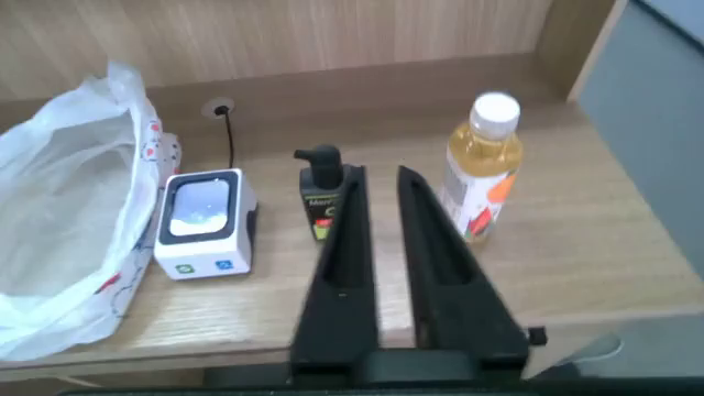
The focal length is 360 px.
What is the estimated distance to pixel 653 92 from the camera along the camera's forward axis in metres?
1.607

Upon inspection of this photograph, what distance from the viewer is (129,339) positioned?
0.391 m

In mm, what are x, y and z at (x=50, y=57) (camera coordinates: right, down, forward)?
(-528, -246, 625)

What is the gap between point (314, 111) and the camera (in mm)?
612

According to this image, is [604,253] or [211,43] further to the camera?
[211,43]

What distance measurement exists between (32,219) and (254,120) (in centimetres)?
33.6

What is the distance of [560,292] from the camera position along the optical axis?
388 mm

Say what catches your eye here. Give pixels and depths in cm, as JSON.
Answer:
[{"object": "bag", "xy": [66, 220], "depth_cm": 49.0}]

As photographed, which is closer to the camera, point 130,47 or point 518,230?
point 518,230

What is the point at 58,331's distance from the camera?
1.132 feet

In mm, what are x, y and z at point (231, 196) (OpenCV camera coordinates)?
(-139, -1, 418)

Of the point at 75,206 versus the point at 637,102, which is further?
the point at 637,102

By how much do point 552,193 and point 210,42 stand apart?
0.595m

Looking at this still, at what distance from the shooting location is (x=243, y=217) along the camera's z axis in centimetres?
42.1

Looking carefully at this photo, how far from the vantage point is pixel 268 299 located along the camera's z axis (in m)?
0.407

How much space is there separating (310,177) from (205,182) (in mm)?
152

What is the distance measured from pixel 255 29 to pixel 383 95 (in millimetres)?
245

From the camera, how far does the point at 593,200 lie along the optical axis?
18.14 inches
